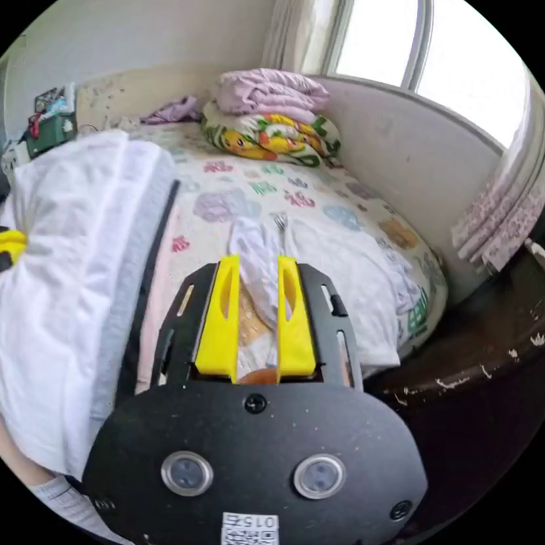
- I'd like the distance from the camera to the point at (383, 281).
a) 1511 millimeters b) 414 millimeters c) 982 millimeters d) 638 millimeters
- b)
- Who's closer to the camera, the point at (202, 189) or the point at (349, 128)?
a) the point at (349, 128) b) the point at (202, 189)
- b)
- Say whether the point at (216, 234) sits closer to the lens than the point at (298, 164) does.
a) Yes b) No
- a)
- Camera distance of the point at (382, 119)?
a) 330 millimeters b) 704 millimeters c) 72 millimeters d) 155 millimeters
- b)
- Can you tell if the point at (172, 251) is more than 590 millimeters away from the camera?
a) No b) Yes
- a)
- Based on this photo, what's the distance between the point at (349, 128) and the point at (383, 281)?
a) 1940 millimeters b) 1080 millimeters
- b)
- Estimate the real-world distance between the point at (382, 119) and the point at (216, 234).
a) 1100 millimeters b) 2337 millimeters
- a)
